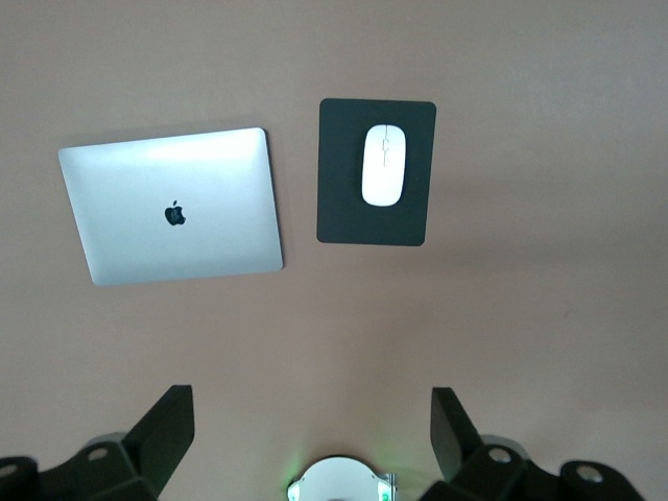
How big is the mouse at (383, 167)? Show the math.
Physical size ≈ 11.3 cm
Endpoints: (381, 206), (386, 125)
Apparent size = √((386 − 381)² + (206 − 125)²) = 81 px
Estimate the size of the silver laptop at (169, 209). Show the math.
Physical size ≈ 30.7 cm
Endpoints: (76, 219), (274, 198)
Apparent size = √((274 − 76)² + (219 − 198)²) = 199 px
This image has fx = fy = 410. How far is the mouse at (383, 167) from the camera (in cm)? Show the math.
Depth = focal length × physical size ÷ apparent size = 410 × 11.3 ÷ 81 = 57.2 cm
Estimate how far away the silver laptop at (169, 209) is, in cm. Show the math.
Depth = focal length × physical size ÷ apparent size = 410 × 30.7 ÷ 199 = 63.3 cm
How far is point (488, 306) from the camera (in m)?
0.649
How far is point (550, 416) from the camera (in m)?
0.704
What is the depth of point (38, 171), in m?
0.594
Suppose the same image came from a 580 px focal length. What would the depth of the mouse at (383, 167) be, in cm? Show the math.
Depth = focal length × physical size ÷ apparent size = 580 × 11.3 ÷ 81 = 80.9 cm
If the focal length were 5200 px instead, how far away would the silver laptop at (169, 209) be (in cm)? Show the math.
Depth = focal length × physical size ÷ apparent size = 5200 × 30.7 ÷ 199 = 802.2 cm
